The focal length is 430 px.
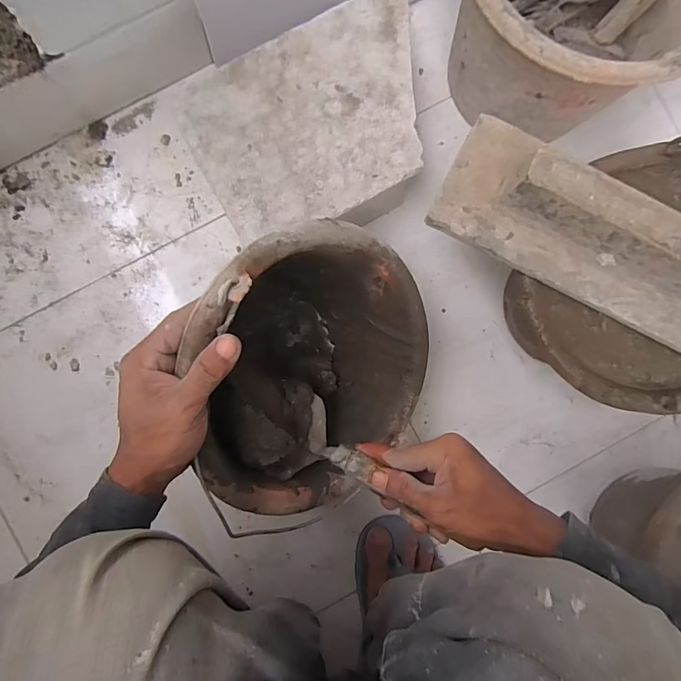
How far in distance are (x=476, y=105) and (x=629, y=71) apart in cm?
17.2

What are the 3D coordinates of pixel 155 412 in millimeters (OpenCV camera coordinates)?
(-121, 48, 272)

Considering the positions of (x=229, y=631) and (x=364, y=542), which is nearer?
(x=229, y=631)

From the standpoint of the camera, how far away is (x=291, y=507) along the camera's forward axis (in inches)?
14.72

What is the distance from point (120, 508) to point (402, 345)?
0.30 m

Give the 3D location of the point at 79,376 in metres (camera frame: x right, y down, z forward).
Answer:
(-0.326, 0.046, 0.516)

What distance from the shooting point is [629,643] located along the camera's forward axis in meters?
0.18

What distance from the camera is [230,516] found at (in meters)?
0.51

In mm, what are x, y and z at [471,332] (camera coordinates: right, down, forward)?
(168, -8, 568)

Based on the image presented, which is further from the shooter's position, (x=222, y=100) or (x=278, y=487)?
(x=222, y=100)

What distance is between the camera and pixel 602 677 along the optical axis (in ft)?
0.54

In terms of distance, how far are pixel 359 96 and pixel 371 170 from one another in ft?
0.26

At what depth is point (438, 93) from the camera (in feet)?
1.94

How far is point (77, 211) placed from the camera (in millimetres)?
540

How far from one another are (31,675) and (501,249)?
16.45 inches

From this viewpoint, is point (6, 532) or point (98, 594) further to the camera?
point (6, 532)

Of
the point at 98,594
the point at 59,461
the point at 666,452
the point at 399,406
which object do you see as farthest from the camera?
the point at 666,452

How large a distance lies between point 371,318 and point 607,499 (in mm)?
370

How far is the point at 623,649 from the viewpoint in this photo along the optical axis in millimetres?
173

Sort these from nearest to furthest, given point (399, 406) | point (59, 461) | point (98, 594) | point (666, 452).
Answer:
point (98, 594) → point (399, 406) → point (59, 461) → point (666, 452)

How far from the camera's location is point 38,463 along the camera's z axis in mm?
503

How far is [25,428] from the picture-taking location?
0.50 meters

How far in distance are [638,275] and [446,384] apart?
0.770 ft
